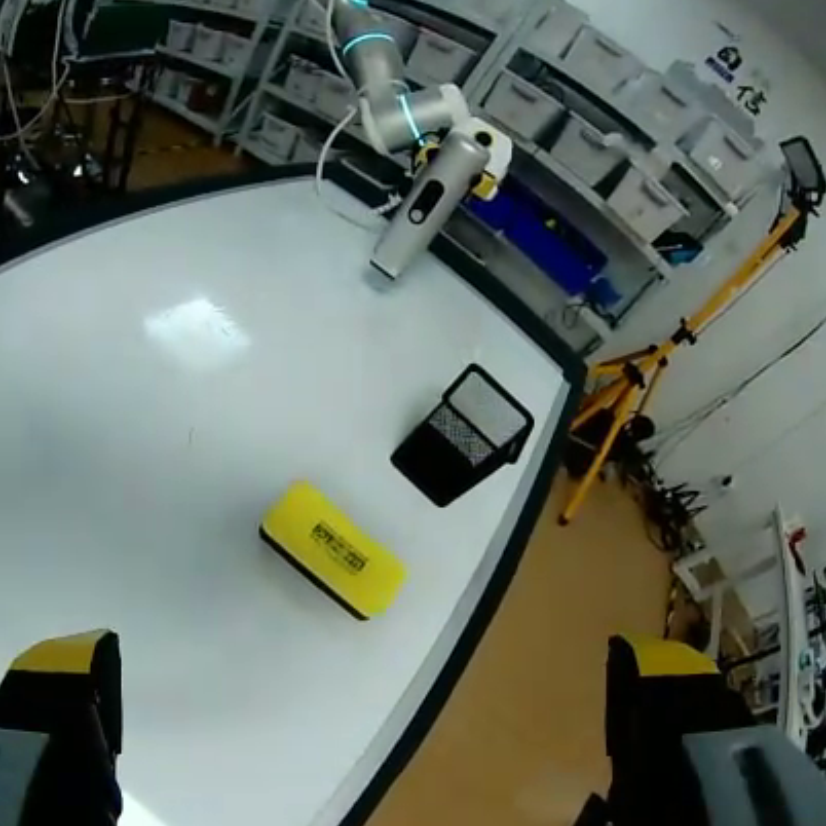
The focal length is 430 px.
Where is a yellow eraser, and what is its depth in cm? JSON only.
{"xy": [333, 551], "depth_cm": 30.5}
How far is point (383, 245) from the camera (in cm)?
45.6
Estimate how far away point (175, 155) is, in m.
1.910
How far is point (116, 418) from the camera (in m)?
0.306
